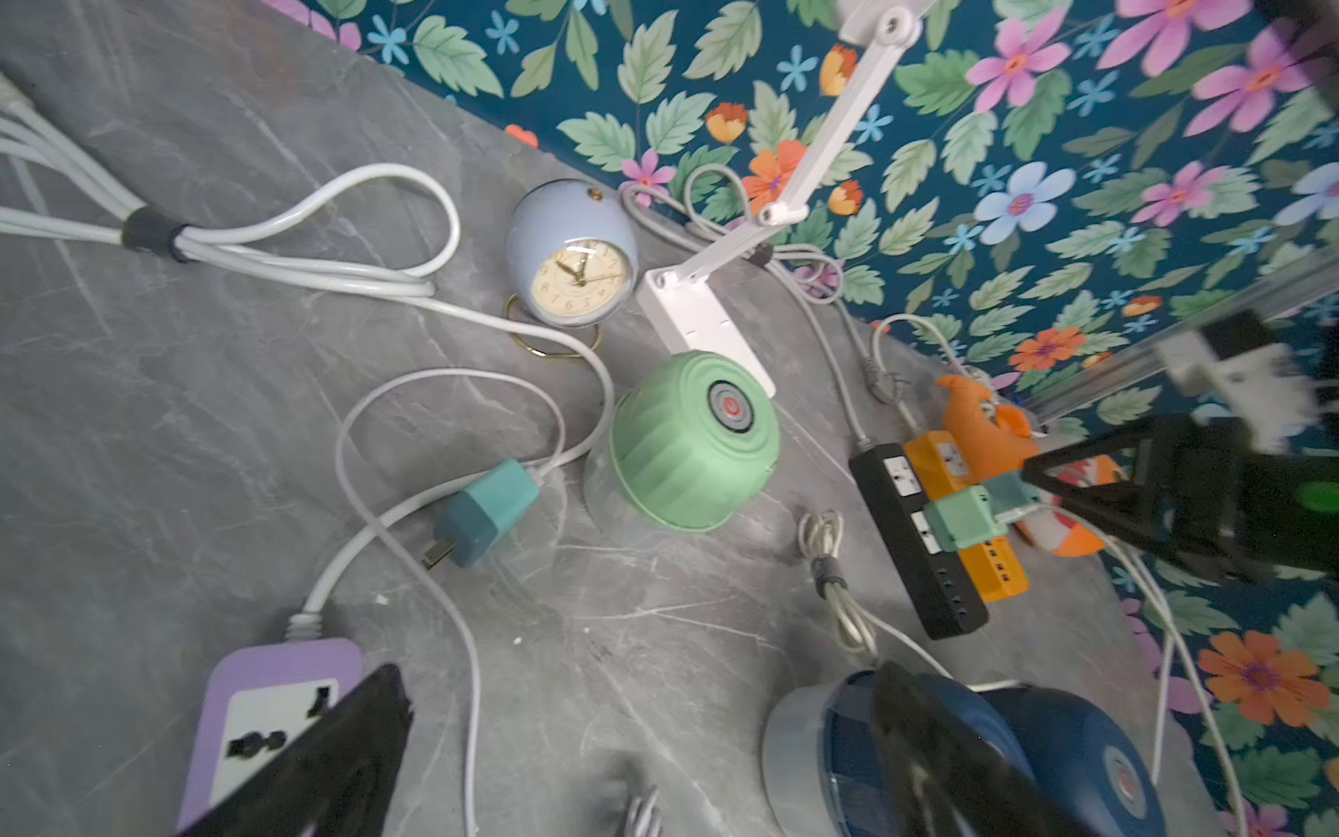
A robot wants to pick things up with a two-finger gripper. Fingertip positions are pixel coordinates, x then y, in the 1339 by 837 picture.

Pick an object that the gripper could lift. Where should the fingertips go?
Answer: [[793, 601], [855, 582]]

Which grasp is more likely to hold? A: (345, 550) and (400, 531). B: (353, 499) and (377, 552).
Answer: A

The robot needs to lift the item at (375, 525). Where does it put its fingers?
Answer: [[324, 531], [390, 508]]

